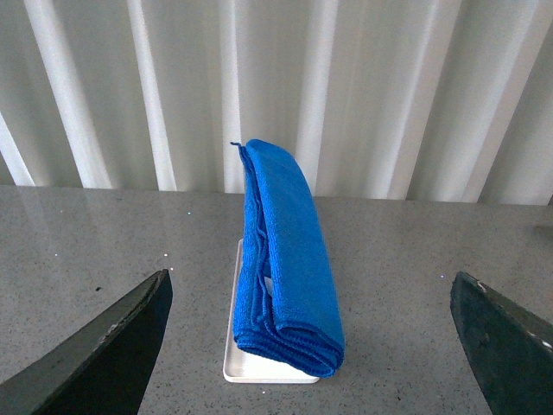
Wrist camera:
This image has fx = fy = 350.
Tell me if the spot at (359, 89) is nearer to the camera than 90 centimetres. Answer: yes
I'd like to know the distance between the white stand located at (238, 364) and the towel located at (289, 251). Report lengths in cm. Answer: Just about 15.2 centimetres.
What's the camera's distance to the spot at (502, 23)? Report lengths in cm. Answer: Somewhere near 54.3 centimetres.
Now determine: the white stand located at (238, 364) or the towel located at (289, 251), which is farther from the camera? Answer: Farther: the white stand
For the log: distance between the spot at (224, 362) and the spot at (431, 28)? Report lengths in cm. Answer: Estimated: 56.8 centimetres.
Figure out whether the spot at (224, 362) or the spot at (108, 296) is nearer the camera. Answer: The spot at (224, 362) sits closer.
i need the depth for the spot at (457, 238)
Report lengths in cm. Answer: I'd say 62.1 centimetres.
